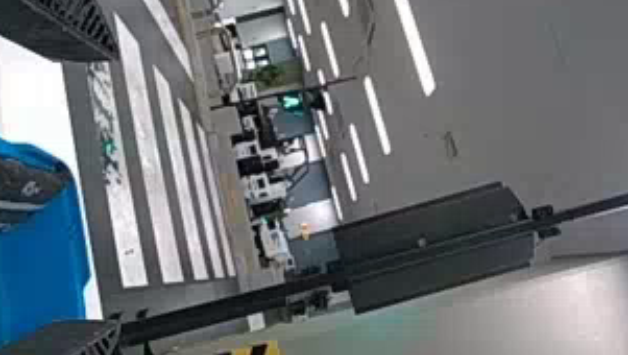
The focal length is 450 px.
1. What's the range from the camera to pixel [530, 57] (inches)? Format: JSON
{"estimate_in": 116.6}
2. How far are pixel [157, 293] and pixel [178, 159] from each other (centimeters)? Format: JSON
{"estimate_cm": 179.6}
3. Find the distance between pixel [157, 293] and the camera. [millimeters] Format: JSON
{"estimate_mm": 2978}
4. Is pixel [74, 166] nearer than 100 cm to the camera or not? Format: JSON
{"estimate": true}
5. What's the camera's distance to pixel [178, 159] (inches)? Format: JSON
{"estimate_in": 175.8}
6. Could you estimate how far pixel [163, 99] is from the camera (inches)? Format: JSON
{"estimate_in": 175.5}
